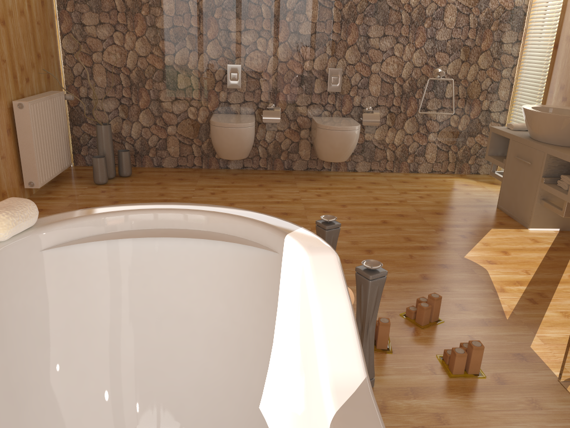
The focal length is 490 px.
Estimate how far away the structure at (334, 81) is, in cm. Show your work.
Endpoints: (335, 68), (334, 92)
Real size: about 20.8 cm
Size in the image = sqrt((335 - 334)^2 + (92 - 68)^2) = 24 px
Depth = focal length * real size / size in the image = 490 * 20.8 / 24 = 424.7 cm
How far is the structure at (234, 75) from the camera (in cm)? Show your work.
Endpoints: (234, 64), (234, 88)
Real size: about 20.7 cm
Size in the image = 88 - 64 = 24 px
Depth = focal length * real size / size in the image = 490 * 20.7 / 24 = 422.6 cm
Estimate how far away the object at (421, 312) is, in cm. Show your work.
Endpoints: (399, 314), (439, 314)
Real size: about 17.7 cm
Size in the image = 439 - 399 = 40 px
Depth = focal length * real size / size in the image = 490 * 17.7 / 40 = 216.8 cm
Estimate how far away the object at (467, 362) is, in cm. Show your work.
Endpoints: (436, 356), (482, 356)
Real size: about 17.5 cm
Size in the image = 482 - 436 = 46 px
Depth = focal length * real size / size in the image = 490 * 17.5 / 46 = 186.4 cm
